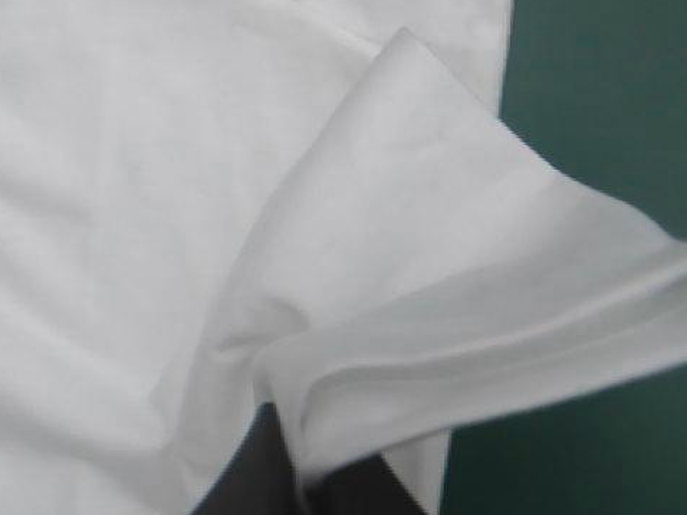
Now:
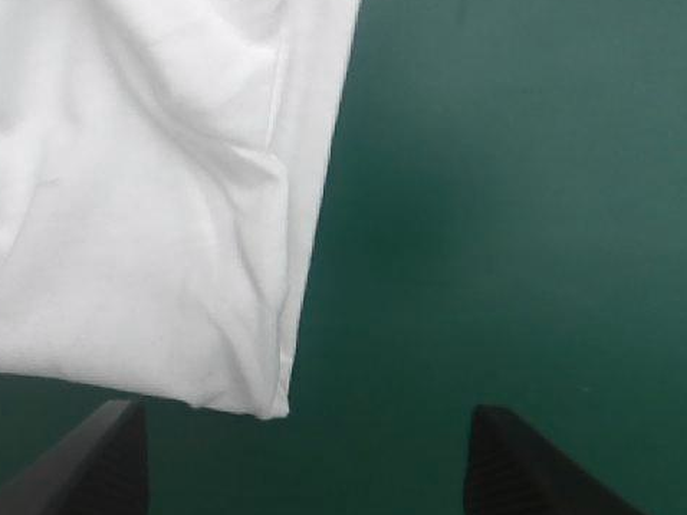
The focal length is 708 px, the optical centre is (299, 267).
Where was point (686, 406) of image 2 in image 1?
out of view
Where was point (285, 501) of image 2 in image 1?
out of view
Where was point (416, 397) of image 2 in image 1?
out of view
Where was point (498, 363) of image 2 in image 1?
out of view
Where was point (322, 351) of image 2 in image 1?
out of view
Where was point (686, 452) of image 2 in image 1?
out of view
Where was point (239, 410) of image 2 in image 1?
out of view
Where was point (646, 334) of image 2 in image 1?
out of view
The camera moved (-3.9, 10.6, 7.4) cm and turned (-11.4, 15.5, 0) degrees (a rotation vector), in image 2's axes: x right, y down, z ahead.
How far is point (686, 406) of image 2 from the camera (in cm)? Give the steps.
In image 1: out of view, so can't triangulate
Estimated depth ≈ 20.0 cm
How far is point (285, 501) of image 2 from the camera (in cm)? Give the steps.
In image 1: out of view, so can't triangulate
Estimated depth ≈ 21.4 cm
